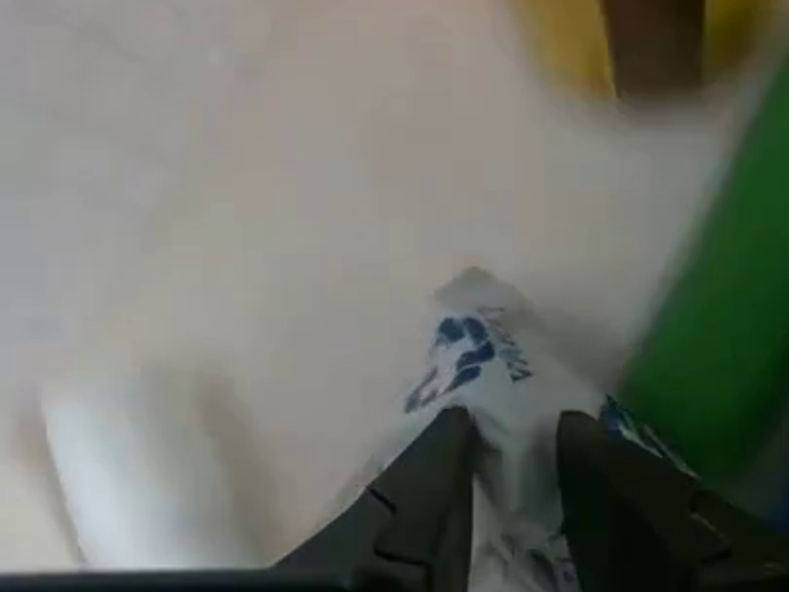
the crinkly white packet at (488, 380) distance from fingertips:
12 mm
